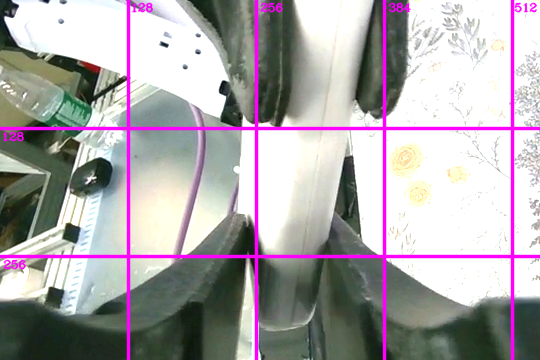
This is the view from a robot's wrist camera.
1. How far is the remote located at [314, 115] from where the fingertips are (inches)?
2.5 inches
